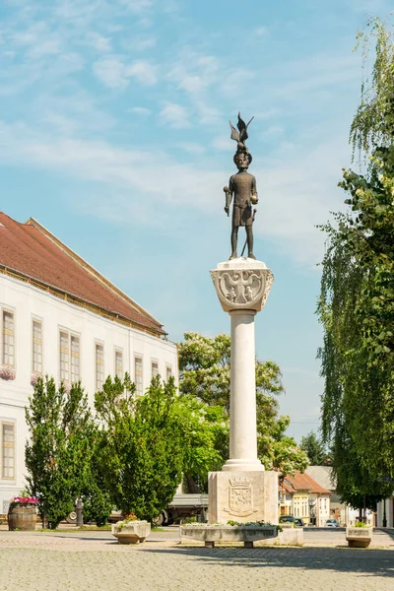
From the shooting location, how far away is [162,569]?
19594mm

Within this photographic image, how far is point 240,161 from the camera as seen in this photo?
31.1 metres

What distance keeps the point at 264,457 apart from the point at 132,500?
118 ft

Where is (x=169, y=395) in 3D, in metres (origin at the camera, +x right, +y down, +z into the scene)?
(-0.85, 3.12, 35.59)

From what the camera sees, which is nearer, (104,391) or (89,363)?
(104,391)

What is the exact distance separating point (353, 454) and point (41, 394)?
1830cm

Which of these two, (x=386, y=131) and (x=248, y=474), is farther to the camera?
(x=248, y=474)

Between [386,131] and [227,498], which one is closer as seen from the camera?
[386,131]

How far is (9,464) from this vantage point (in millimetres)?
45094

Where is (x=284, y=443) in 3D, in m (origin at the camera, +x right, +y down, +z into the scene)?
(5.32, 9.05, 69.62)

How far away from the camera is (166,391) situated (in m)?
35.8

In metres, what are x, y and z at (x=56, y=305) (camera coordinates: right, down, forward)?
(-6.25, 0.46, 50.75)

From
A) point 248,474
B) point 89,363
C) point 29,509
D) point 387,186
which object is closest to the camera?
point 387,186

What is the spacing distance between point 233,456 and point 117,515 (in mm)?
22246

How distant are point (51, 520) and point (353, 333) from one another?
1475 centimetres

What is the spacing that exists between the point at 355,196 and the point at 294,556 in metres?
8.25

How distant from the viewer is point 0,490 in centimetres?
4378

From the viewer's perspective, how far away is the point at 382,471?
123 ft

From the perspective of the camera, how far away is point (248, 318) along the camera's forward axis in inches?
1156

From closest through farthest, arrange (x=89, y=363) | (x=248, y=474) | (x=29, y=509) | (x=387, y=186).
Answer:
1. (x=387, y=186)
2. (x=248, y=474)
3. (x=29, y=509)
4. (x=89, y=363)

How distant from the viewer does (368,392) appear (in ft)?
103

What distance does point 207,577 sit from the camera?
17906mm

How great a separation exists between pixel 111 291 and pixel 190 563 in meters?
45.3
